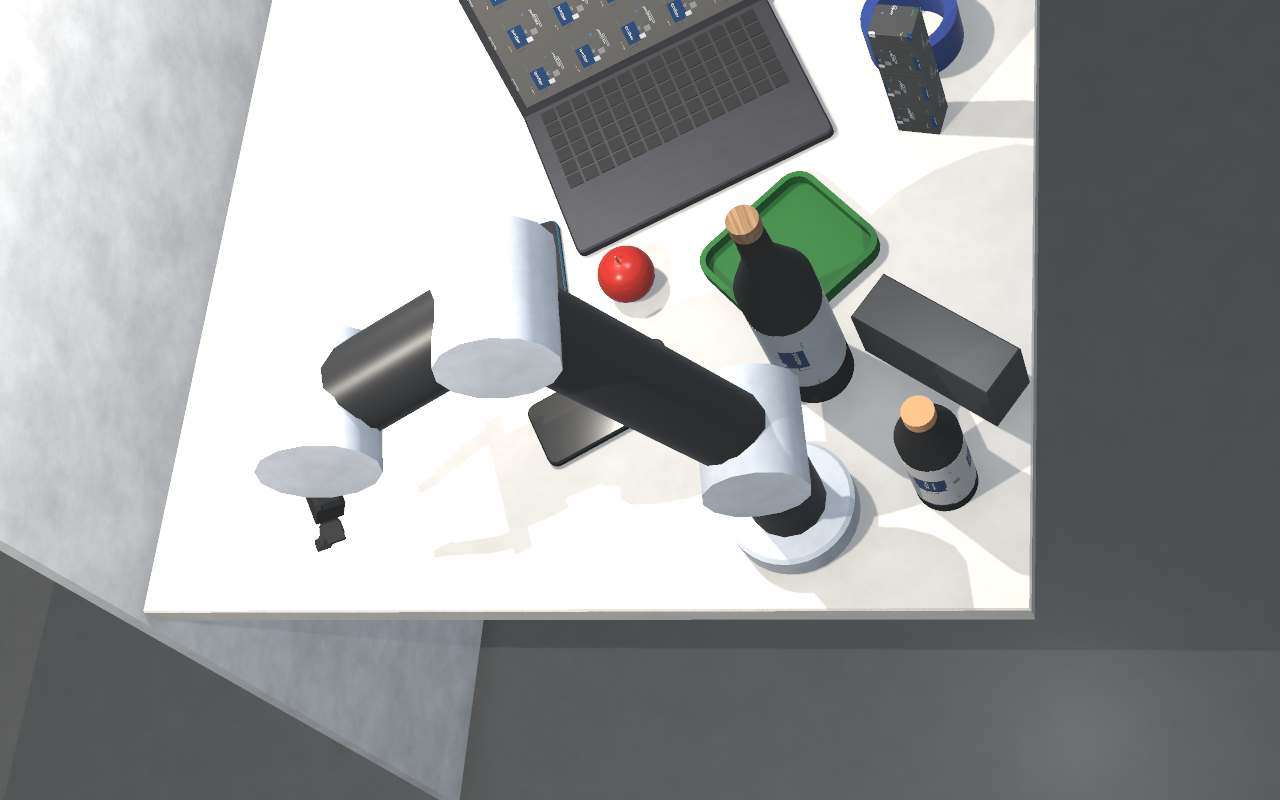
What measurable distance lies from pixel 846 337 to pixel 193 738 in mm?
1518

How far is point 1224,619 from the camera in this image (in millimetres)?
2495

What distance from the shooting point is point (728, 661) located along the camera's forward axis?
2684mm

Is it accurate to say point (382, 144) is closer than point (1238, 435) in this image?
Yes

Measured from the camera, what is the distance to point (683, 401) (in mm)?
1496

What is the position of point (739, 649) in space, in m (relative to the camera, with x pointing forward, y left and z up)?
(2.687, -0.145, -0.365)

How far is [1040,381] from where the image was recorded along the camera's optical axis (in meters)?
2.719

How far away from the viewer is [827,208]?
190.8 centimetres

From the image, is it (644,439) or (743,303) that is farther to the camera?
(644,439)

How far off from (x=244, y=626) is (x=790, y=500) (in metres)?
0.823

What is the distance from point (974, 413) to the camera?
1.765 m

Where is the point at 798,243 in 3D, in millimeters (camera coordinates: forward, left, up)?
(1901, -164, 162)

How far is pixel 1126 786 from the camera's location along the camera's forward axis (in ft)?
8.015

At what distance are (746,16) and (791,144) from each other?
0.181 meters

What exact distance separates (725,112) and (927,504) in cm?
51.2

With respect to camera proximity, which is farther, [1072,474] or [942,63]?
[1072,474]

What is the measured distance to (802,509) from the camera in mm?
1693
